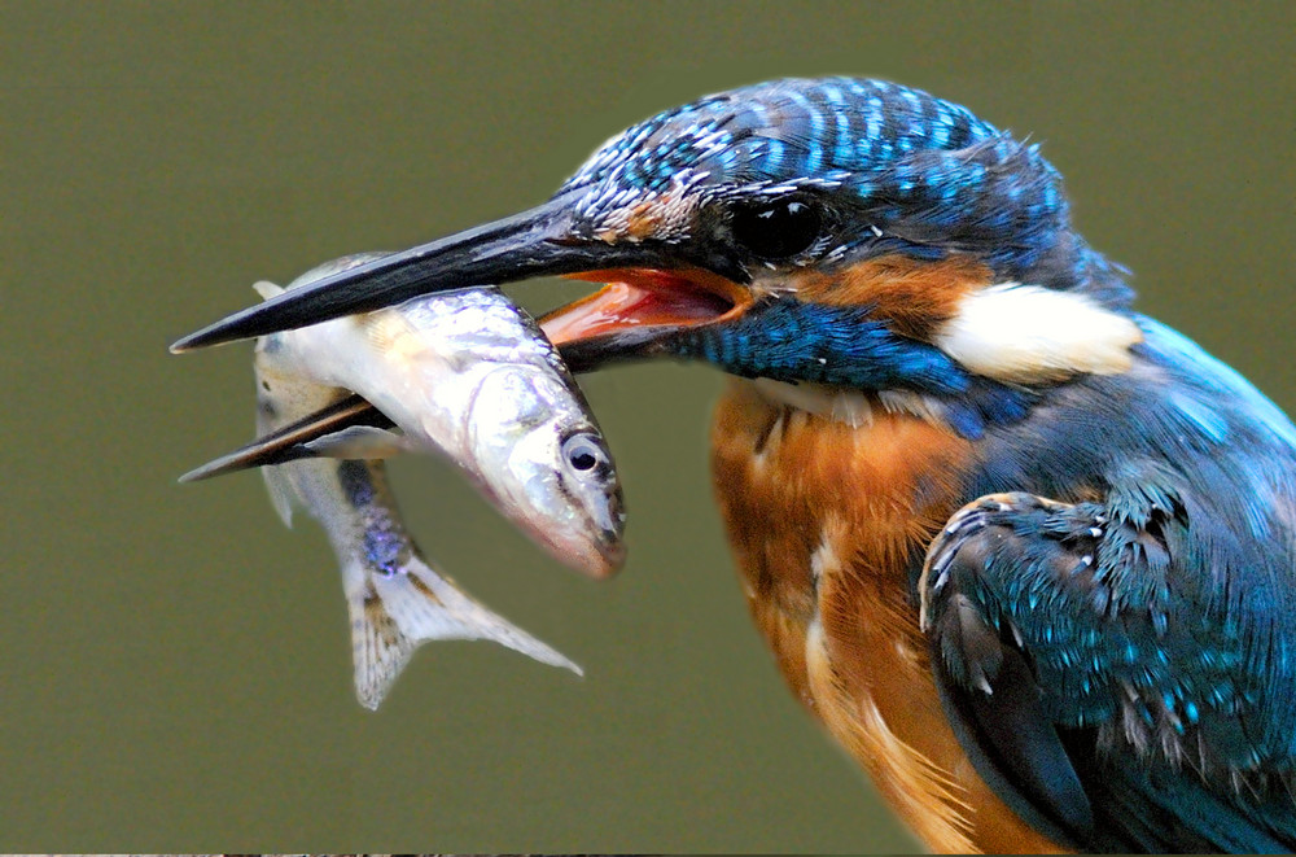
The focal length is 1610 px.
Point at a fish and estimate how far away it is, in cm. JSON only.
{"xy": [446, 412], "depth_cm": 13.0}
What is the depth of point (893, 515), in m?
0.136
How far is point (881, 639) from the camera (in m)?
0.138
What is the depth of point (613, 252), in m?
0.126
